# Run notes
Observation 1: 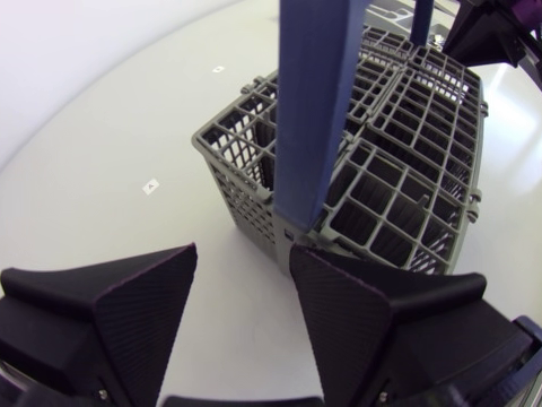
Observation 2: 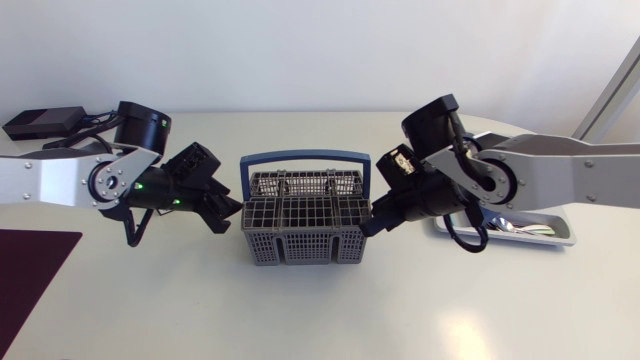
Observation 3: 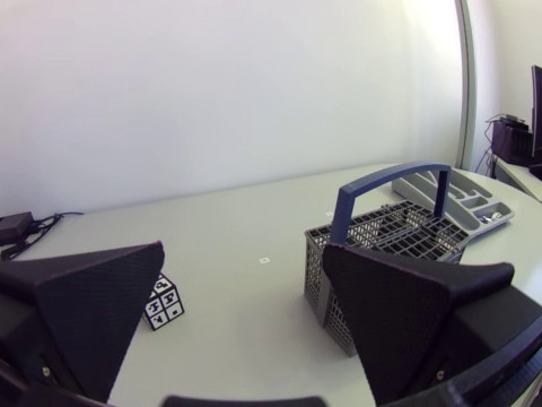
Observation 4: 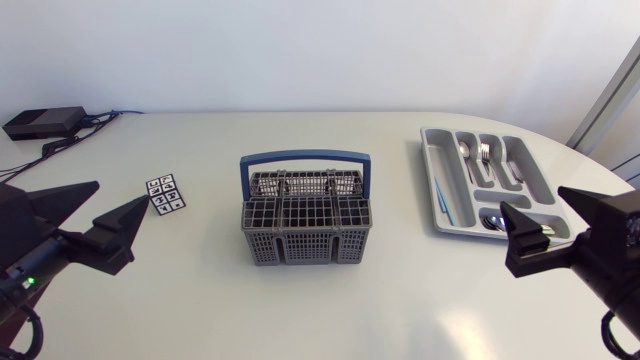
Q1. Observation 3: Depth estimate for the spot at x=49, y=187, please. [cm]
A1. 58.6

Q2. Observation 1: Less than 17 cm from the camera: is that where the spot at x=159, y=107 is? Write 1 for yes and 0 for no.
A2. 0

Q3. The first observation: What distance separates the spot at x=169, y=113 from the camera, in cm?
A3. 32.6

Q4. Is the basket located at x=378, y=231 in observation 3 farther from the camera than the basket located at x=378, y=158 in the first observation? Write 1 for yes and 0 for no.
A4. 1

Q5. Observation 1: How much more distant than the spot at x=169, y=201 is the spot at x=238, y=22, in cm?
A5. 22.3

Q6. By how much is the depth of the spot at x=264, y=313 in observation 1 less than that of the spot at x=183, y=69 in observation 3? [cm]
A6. 42.0

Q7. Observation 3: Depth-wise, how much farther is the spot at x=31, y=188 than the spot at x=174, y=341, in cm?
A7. 25.3

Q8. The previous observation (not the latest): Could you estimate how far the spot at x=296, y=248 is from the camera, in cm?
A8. 51.1

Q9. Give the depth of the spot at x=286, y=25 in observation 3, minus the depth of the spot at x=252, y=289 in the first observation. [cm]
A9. 44.9

